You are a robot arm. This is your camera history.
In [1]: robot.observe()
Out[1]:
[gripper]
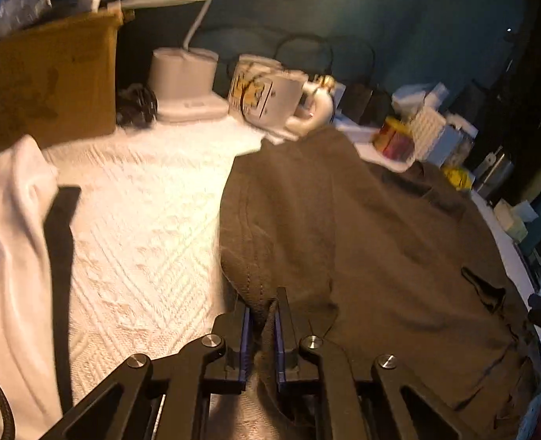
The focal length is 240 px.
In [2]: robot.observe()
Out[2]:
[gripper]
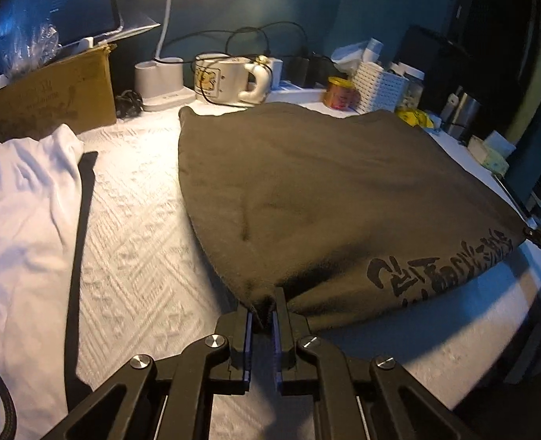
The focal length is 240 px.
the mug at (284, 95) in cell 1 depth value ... 277 millimetres
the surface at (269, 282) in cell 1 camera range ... 121 millimetres
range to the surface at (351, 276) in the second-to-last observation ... 169 millimetres
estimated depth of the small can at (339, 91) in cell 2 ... 416 millimetres
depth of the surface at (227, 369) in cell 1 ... 67 millimetres
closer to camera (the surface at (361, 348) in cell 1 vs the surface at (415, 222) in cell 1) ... the surface at (361, 348) in cell 1
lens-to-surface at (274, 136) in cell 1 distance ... 286 millimetres
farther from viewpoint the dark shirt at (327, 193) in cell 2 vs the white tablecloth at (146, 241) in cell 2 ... the dark shirt
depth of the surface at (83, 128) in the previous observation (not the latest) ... 172 millimetres
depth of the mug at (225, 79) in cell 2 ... 345 millimetres
